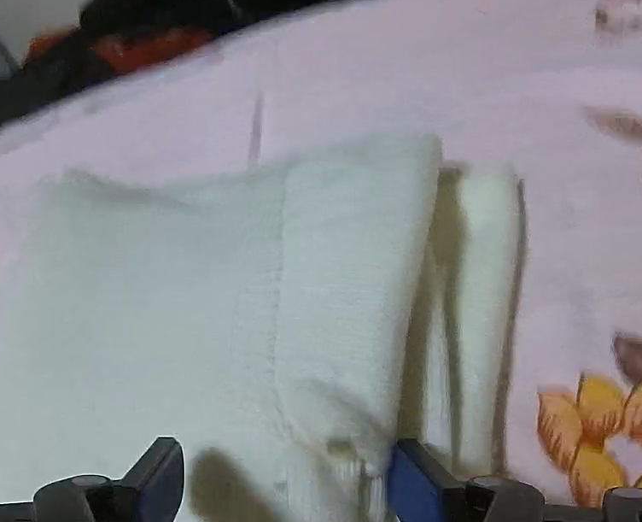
Say the depth of pixel (397, 251).
0.18 m, roughly.
Say the depth of pixel (609, 395).
0.18 m, roughly.
Say the depth of pixel (48, 36).
1.45 m, roughly.
Say the depth of pixel (504, 438).
0.18 m, roughly.
Say the depth of pixel (579, 275).
0.22 m, roughly.
Say the depth of pixel (466, 21).
0.37 m, roughly.
